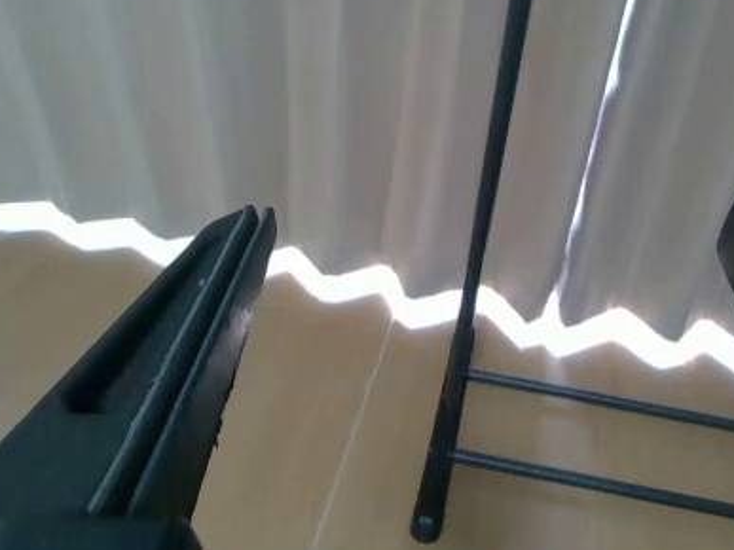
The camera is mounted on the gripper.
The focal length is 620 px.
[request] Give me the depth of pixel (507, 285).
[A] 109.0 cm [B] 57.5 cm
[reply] [A]
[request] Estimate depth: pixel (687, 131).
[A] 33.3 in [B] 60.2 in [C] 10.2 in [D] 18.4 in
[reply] [A]
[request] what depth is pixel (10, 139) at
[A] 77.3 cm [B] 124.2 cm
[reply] [B]
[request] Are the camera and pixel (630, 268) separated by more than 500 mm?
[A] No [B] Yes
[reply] [B]
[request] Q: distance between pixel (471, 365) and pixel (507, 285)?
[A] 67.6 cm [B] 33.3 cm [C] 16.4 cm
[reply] [C]
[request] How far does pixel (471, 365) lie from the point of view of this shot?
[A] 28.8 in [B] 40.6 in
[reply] [B]
